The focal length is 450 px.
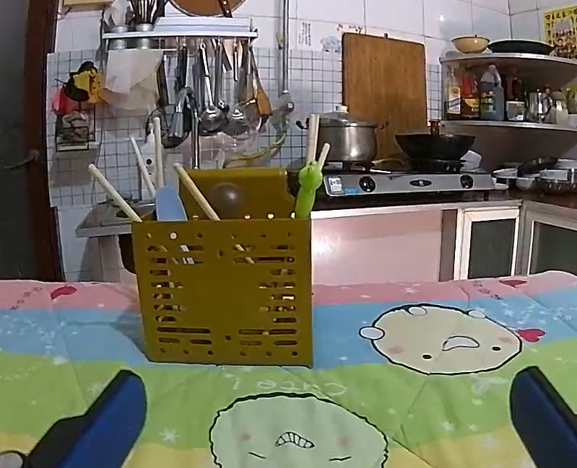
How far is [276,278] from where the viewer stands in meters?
0.364

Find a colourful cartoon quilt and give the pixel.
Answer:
[440,438]

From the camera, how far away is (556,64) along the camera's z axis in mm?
1704

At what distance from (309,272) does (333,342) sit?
0.090 metres

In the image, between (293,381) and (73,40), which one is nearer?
(293,381)

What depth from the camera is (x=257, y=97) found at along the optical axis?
166.6cm

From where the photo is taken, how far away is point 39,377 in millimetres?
332

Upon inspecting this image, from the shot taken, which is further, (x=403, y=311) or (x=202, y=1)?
(x=202, y=1)

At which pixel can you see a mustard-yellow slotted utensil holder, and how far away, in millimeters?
(225, 292), 368 millimeters

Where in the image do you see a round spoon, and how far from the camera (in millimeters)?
[225, 198], 428 millimeters

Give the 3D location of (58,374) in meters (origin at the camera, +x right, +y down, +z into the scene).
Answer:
(-0.205, 0.121, 0.340)

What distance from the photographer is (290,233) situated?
0.358 meters

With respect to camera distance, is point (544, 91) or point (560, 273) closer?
point (560, 273)

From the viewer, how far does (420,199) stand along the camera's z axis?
56.88 inches

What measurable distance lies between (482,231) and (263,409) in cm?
141.3

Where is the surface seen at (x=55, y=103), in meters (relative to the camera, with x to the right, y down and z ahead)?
(-0.885, -0.490, 1.467)

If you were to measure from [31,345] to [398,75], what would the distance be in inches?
74.33

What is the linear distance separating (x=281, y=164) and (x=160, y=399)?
4.990ft

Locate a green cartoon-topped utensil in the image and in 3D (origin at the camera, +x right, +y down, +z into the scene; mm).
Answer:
(307, 186), at (15, -37, 347)

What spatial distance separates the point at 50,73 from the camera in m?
1.458

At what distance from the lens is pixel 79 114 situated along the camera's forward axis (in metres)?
1.405

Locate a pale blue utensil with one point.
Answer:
[171, 204]
